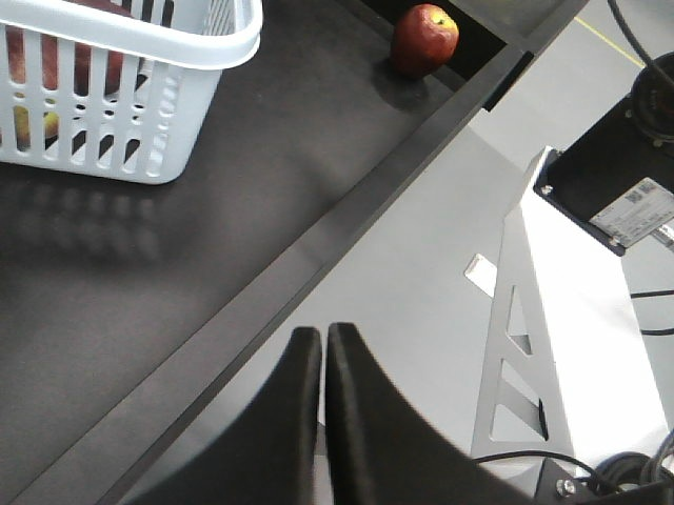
the spot at pixel (246,260) z distance from camera: 39.4 cm
more distant of the spot at pixel (603,192) / the spot at pixel (335,482): the spot at pixel (603,192)
est. distance the spot at pixel (335,482) to the spot at pixel (172,102): 28.6 cm
depth to the spot at pixel (350,146): 53.0 cm
farther object (the spot at pixel (195,246) | the spot at pixel (172,102)): the spot at pixel (195,246)
